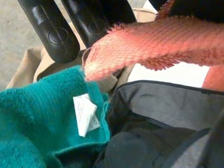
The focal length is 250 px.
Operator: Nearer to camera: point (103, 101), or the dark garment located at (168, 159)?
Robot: the dark garment located at (168, 159)
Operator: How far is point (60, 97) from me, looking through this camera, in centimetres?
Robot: approximately 29.5 cm
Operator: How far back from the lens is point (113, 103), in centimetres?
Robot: approximately 30.1 cm
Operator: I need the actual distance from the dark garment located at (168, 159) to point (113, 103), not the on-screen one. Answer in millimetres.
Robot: approximately 164 mm
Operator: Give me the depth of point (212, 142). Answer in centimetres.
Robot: approximately 12.4 cm
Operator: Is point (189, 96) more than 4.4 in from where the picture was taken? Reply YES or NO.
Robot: YES
